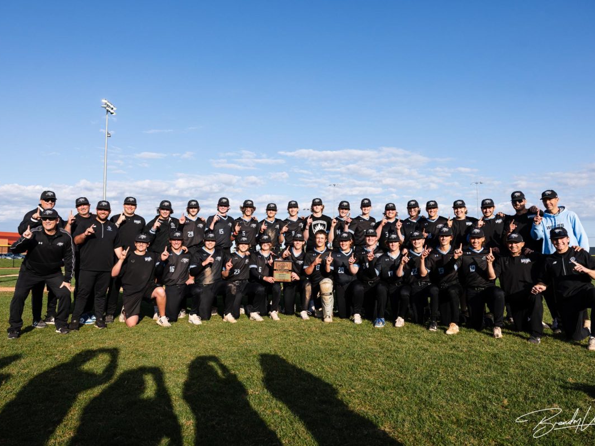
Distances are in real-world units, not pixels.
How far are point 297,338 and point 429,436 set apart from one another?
378 centimetres

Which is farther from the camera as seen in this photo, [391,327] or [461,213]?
[461,213]

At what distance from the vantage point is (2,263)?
39397 millimetres

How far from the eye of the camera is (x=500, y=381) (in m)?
4.82

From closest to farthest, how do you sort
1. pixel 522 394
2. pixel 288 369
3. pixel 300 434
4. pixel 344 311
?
pixel 300 434 < pixel 522 394 < pixel 288 369 < pixel 344 311

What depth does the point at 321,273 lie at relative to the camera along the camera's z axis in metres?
9.49

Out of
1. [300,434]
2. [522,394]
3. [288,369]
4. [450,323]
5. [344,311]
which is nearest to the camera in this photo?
[300,434]

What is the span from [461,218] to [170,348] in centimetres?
716

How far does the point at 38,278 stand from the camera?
25.1 feet

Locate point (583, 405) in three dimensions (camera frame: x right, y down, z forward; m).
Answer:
(3.02, 1.93, 4.11)

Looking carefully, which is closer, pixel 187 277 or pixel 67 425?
pixel 67 425

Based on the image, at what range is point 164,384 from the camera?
15.9ft

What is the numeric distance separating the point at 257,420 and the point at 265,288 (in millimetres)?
5686

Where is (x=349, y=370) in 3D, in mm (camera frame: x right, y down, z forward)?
(704, 1986, 5325)

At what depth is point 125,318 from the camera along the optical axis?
8569 mm

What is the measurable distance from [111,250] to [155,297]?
136cm

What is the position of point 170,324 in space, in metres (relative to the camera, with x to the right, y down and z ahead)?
(-2.65, 2.14, 8.42)

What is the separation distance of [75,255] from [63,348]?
259 cm

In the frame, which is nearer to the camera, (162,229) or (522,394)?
(522,394)

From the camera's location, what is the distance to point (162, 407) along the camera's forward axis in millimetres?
4221

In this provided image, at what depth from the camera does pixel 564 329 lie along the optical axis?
7.06 meters

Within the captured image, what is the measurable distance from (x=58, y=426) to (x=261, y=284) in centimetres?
584

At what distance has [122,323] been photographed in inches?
340
